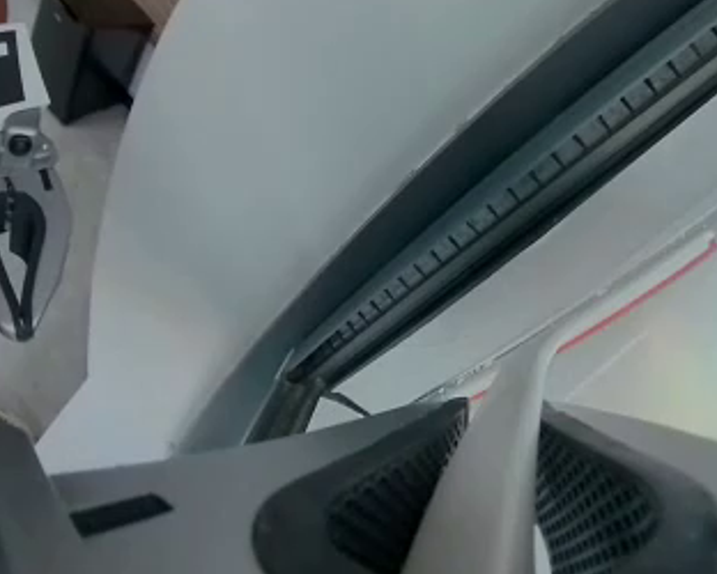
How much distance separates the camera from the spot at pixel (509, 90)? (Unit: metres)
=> Maybe 0.193 metres.
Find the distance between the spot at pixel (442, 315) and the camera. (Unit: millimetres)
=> Depth: 220 millimetres.
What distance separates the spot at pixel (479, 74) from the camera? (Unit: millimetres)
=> Maybe 200 millimetres.
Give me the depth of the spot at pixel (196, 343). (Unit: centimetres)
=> Its depth is about 51.7 centimetres.
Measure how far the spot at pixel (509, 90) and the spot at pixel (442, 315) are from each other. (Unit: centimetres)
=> Roughly 16.0 centimetres.
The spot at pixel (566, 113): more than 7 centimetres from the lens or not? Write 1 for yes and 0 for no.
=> 1
